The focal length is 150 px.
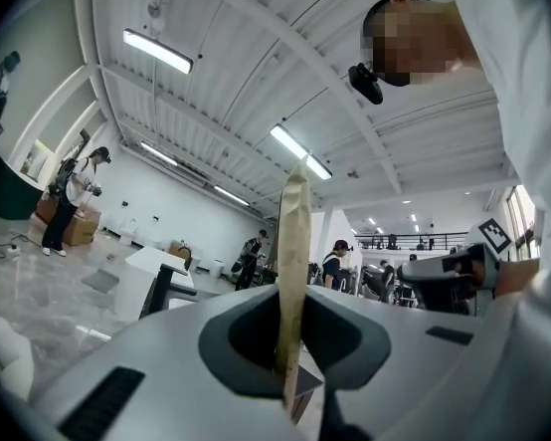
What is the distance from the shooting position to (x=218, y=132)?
2.35 meters

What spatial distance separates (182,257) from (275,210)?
10.334ft

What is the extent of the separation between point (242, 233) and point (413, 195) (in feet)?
15.51

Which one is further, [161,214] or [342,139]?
[161,214]

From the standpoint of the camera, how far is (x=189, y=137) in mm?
2896

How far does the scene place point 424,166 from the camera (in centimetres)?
162.5

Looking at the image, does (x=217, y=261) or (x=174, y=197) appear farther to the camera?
(x=217, y=261)

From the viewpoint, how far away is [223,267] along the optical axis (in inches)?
184.63

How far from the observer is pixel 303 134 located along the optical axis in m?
2.06

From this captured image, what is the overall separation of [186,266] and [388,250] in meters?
6.45

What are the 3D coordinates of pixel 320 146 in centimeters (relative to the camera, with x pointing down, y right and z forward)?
(-117.7, 70.8, 216.4)

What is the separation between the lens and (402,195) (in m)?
2.12

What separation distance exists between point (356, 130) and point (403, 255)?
539.6cm

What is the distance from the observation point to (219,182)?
4.30 metres

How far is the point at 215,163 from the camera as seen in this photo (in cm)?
371.1

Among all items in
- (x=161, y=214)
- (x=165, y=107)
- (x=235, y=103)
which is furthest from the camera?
(x=161, y=214)

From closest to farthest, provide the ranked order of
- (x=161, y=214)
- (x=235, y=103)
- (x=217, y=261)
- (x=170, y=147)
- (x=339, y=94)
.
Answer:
(x=339, y=94) → (x=235, y=103) → (x=170, y=147) → (x=161, y=214) → (x=217, y=261)

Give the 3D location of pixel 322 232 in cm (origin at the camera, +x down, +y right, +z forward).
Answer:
(27.8, 107.1, 330.1)

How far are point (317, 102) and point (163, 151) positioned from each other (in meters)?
4.07

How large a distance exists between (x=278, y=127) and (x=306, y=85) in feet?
2.01

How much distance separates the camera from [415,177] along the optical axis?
1910 millimetres

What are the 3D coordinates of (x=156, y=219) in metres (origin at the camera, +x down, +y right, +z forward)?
(-0.001, -3.384, 3.729)

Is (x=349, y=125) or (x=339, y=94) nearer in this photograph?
(x=339, y=94)
